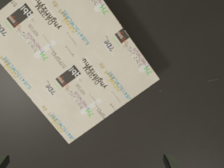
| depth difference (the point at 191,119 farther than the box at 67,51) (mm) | 91 |
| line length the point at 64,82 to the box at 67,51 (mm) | 44 |
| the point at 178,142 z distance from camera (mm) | 467 |
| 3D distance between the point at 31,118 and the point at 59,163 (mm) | 97 |
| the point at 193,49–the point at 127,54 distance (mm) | 125 |
